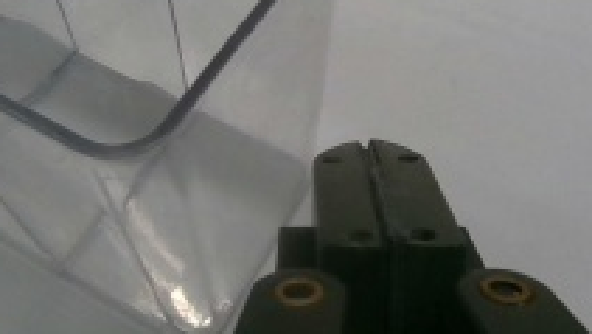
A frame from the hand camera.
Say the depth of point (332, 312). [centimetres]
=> 6.8 cm
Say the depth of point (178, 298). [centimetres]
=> 11.3 cm
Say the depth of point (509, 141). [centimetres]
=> 17.7 cm
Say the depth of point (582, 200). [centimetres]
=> 16.8 cm
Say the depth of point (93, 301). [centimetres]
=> 15.0 cm
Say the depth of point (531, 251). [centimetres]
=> 16.0 cm
